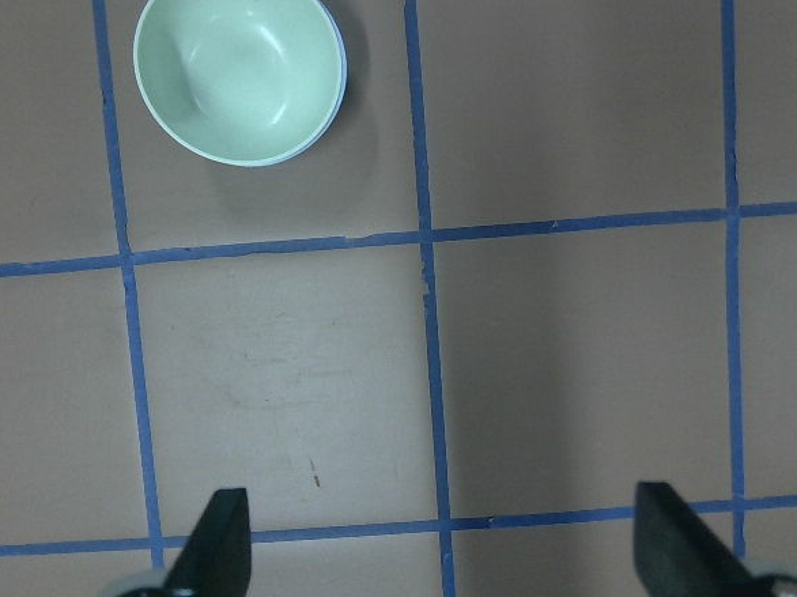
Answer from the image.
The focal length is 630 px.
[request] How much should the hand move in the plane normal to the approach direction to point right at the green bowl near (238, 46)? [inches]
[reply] The gripper should go 5.1 inches left and 7.5 inches up.
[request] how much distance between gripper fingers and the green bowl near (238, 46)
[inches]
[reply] My estimate: 16.2 inches.
